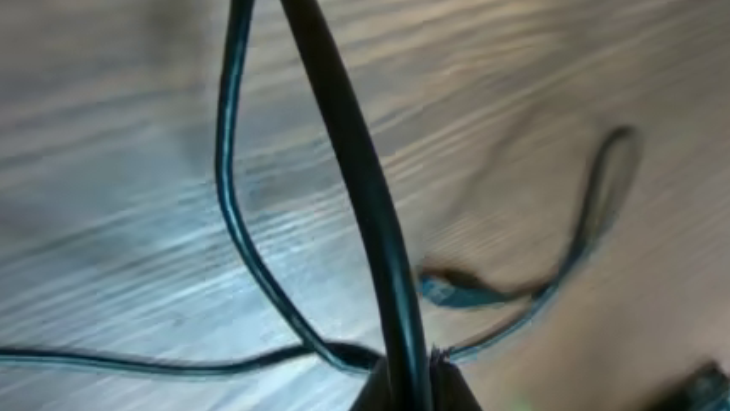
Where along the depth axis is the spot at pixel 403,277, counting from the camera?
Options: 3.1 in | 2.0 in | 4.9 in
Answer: 3.1 in
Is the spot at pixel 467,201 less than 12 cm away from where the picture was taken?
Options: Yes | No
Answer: No
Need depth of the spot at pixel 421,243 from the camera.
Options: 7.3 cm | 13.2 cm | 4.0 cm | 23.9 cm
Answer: 23.9 cm
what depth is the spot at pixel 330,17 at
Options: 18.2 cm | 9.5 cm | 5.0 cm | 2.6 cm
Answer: 18.2 cm
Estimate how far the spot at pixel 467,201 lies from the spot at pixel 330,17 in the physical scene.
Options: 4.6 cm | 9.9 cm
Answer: 9.9 cm
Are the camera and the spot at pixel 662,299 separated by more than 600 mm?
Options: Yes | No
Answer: No
